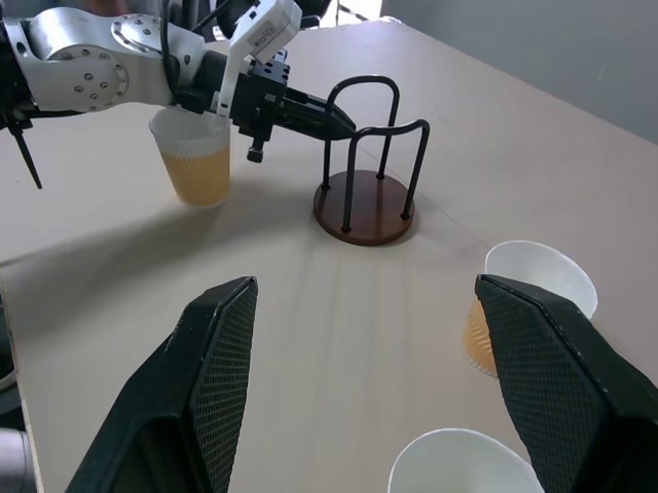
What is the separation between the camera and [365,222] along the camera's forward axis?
0.408 m

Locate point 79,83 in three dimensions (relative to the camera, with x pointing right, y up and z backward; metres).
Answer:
(-0.178, 0.120, -0.292)

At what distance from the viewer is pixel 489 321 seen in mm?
98

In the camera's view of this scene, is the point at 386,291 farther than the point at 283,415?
Yes

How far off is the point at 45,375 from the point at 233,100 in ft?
0.808

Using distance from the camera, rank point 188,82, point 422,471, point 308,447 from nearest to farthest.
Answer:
1. point 422,471
2. point 308,447
3. point 188,82

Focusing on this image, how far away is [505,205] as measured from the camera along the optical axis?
0.453 meters

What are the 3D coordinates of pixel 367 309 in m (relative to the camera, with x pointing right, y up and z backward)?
(0.037, -0.052, -0.342)

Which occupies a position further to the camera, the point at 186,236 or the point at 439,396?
the point at 186,236

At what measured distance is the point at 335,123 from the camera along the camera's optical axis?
36.5 centimetres

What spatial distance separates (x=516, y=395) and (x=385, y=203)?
0.359 meters

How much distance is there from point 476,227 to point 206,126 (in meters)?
0.289

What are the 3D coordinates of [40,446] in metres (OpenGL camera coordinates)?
(-0.179, -0.126, -0.254)

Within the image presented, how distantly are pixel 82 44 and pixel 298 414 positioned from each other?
0.295 metres

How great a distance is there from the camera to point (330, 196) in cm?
43.5

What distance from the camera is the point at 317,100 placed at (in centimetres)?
36.2

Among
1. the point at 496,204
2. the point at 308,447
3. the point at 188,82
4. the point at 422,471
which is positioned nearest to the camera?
the point at 422,471

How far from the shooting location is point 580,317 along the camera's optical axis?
0.073 metres

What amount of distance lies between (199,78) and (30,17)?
12.0 cm

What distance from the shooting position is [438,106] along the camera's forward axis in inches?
23.84

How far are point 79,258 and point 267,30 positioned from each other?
0.825ft

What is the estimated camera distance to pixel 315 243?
39.1 cm

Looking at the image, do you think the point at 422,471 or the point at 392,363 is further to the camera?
the point at 392,363
